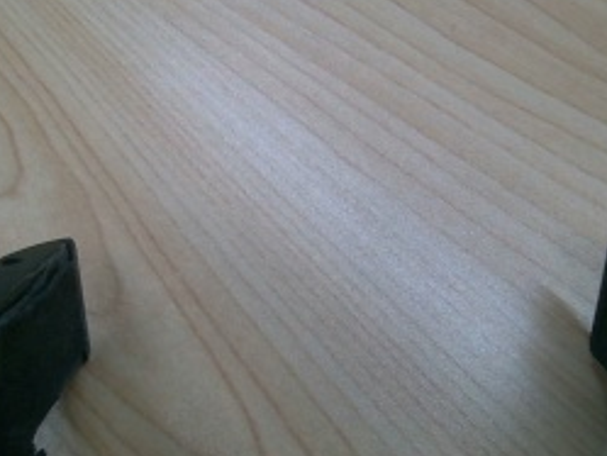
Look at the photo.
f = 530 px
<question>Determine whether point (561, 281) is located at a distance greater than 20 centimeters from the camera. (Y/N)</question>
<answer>N.</answer>
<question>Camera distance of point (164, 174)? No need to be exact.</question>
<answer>11 centimeters.</answer>
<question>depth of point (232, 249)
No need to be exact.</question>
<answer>10 centimeters.</answer>
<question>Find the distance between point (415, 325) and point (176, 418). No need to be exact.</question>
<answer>5 centimeters.</answer>
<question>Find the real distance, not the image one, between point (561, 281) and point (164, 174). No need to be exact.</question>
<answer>8 centimeters.</answer>
